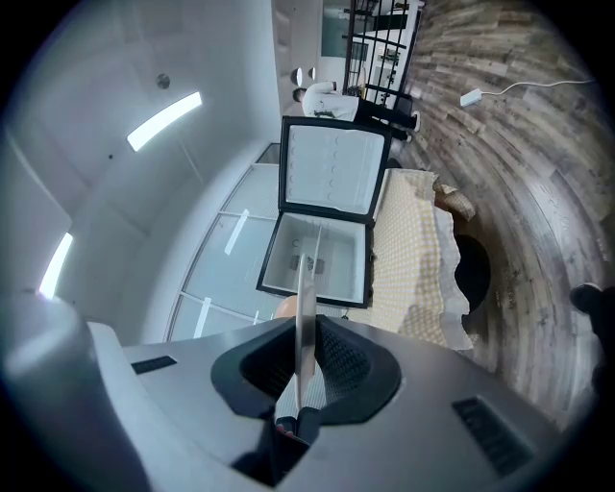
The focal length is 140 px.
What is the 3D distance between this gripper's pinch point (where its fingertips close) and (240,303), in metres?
1.408

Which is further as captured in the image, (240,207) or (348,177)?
(240,207)

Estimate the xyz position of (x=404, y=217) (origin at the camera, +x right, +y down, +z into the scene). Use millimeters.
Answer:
(311, -92, 419)

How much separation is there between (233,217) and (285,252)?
129.9 centimetres

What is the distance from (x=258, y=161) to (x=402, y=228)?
272.5cm

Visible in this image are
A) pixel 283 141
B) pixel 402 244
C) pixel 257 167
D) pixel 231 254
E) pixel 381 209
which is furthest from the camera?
pixel 257 167

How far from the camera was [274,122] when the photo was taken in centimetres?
233.9

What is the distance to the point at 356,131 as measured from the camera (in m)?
0.470

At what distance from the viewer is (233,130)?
8.249 feet

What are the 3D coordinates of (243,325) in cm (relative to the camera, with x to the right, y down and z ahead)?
(-59.4, 72.7, 117.0)

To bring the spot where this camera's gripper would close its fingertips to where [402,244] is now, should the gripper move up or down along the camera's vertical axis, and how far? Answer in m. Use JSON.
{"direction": "up", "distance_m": 0.057}

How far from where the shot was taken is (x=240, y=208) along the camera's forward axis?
1796 millimetres

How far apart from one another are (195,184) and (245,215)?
4.743 ft

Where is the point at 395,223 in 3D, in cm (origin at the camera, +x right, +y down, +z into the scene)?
(31.4, -8.1, 47.6)

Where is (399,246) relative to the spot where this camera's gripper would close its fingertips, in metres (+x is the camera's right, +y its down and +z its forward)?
(0.303, -0.051, 0.324)

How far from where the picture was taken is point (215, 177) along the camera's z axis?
83.66 inches

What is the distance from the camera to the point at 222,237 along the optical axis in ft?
5.217

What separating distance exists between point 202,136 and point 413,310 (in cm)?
366.2

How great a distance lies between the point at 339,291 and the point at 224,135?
3.828 m

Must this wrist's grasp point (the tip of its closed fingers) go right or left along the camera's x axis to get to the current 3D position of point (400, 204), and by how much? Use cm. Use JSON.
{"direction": "right", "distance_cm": 33.1}

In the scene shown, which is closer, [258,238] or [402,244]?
[402,244]

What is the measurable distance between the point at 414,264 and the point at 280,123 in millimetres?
3301

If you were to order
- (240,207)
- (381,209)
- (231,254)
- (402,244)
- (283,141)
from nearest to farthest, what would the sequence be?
(402,244) → (283,141) → (381,209) → (231,254) → (240,207)

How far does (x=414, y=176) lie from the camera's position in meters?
0.421

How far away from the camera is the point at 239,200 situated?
186.3cm

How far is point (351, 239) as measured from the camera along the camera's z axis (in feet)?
2.713
